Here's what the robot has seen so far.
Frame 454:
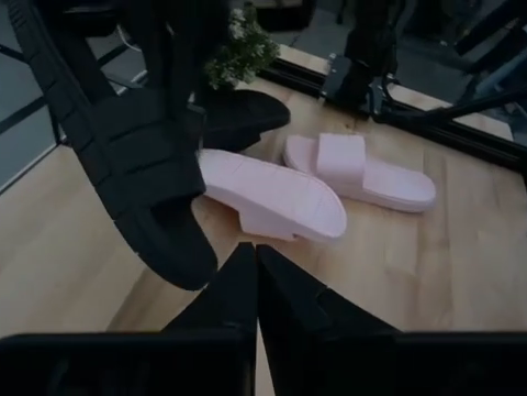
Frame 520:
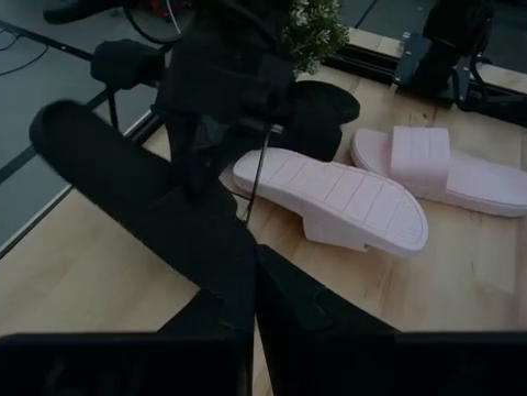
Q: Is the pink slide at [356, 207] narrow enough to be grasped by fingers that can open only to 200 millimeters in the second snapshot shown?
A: yes
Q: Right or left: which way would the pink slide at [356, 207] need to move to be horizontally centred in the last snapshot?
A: left
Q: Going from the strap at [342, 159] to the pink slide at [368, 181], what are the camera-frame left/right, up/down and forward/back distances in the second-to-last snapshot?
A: 46 millimeters right / 33 millimeters down / 11 millimeters forward
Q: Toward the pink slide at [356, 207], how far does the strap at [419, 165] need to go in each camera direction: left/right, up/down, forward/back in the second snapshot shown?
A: 113 millimeters left / 55 millimeters down / 70 millimeters back
